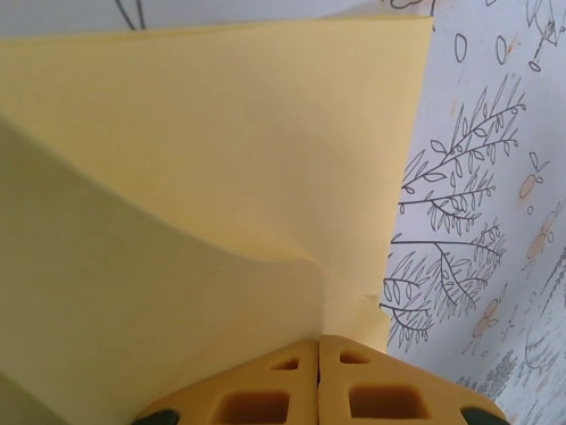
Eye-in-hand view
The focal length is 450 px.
Tell me the distance from the viewpoint to the surface at <501, 243>. Reply in plain English. Roughly 0.138m from the viewpoint.
camera to the surface at <322, 36> distance pls
Reply in plain English. Roughly 0.060m from the viewpoint.
From the camera's point of view, which is nearer: the surface at <316, 338> or the surface at <190, 151>? Reply in plain English. It looks like the surface at <190, 151> is nearer.
